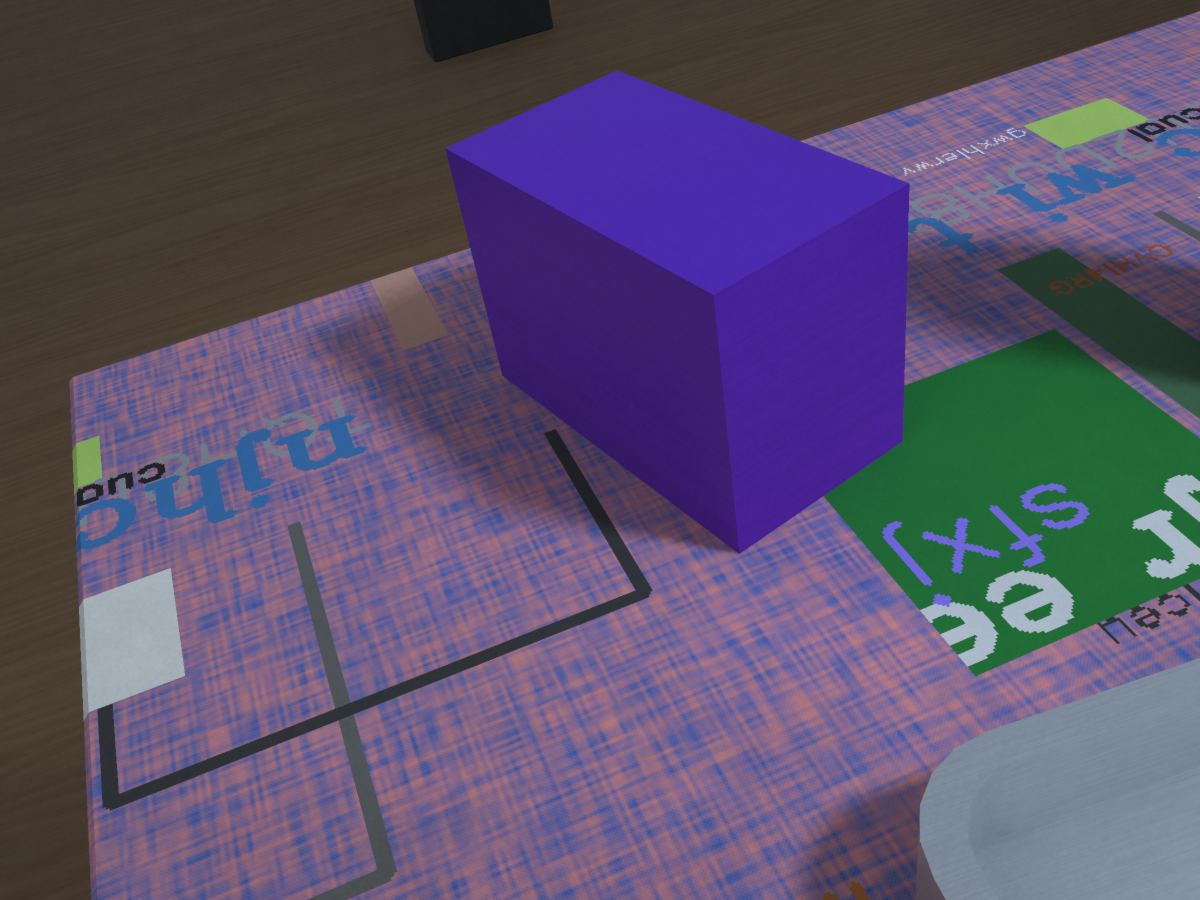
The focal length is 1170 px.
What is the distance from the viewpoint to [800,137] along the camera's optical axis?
83.63 inches

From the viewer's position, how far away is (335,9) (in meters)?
3.043

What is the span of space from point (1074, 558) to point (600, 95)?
16.4 centimetres

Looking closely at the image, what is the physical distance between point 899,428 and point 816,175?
7.0 cm

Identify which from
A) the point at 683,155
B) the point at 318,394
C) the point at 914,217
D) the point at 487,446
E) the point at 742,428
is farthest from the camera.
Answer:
the point at 914,217

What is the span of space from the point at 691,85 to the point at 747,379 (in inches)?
88.25

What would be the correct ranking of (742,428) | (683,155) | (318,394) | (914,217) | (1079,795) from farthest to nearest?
(914,217)
(318,394)
(683,155)
(742,428)
(1079,795)

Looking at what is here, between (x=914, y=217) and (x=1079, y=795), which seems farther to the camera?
(x=914, y=217)

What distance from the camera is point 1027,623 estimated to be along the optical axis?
0.247 meters

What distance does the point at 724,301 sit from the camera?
0.757 ft

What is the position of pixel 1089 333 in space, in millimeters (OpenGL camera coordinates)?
(133, 32, -317)

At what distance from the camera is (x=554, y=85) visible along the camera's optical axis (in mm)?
2464

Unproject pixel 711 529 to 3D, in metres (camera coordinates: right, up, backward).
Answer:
(0.027, -0.019, -0.280)

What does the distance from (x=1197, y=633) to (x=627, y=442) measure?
0.133 metres

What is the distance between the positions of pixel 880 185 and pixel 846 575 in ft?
0.282

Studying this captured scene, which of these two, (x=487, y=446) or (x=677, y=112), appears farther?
(x=487, y=446)

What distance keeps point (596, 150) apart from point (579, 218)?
32 millimetres

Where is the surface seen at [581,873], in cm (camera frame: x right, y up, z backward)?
(-0.3, -7.9, -21.8)

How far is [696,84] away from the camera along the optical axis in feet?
7.755

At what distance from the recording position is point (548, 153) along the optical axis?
0.285m

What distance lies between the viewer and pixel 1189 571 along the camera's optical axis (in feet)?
0.824

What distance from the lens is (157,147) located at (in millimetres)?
2525
